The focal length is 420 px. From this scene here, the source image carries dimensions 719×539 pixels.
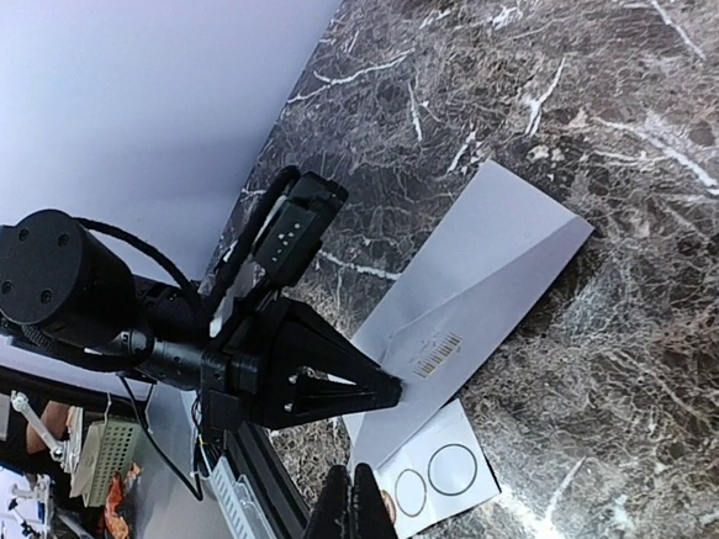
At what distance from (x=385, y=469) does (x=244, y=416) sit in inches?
4.44

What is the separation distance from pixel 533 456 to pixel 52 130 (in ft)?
2.329

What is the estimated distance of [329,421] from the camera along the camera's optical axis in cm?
33.4

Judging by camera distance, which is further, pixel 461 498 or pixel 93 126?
pixel 93 126

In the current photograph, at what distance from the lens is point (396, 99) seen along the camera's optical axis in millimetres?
404

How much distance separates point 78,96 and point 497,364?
0.658 m

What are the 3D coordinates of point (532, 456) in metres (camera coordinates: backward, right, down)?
(-0.203, 0.095, 0.103)

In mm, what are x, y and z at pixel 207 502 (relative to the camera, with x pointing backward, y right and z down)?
(-445, -186, 289)

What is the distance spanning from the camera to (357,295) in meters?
0.360

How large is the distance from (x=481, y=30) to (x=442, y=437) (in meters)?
0.344

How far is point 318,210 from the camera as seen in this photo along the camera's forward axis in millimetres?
186

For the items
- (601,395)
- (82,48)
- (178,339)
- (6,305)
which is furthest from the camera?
(82,48)

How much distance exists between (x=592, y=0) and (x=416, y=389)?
31.6 centimetres

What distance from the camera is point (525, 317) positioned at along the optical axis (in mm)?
235

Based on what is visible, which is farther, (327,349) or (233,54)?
(233,54)

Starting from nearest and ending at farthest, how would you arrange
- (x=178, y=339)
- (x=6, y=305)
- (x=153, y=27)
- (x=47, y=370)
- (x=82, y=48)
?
(x=6, y=305) → (x=178, y=339) → (x=82, y=48) → (x=153, y=27) → (x=47, y=370)

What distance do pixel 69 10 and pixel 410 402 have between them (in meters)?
0.697

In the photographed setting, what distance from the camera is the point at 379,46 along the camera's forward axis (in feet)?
1.543

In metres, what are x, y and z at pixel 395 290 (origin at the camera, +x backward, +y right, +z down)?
(-0.325, 0.028, 0.016)

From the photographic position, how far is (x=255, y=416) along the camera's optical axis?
22.6cm

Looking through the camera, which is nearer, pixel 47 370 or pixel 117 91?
pixel 117 91

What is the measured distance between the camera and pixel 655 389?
16.6 centimetres

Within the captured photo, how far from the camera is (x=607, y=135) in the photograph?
222mm
